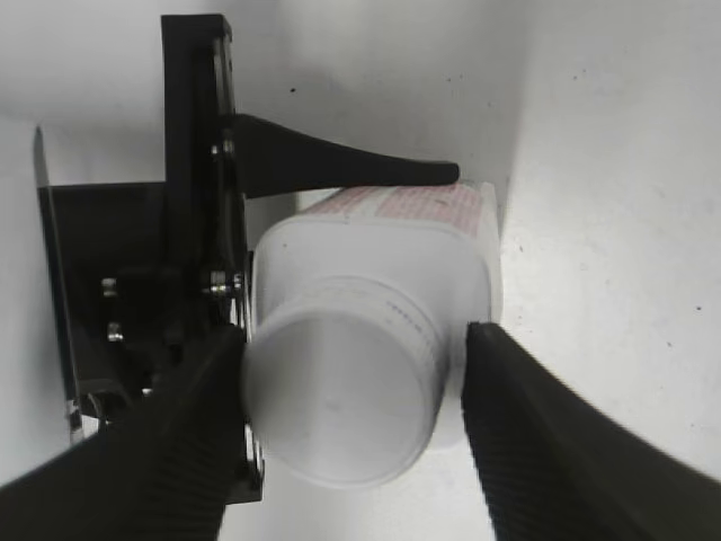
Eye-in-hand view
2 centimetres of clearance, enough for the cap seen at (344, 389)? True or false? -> false
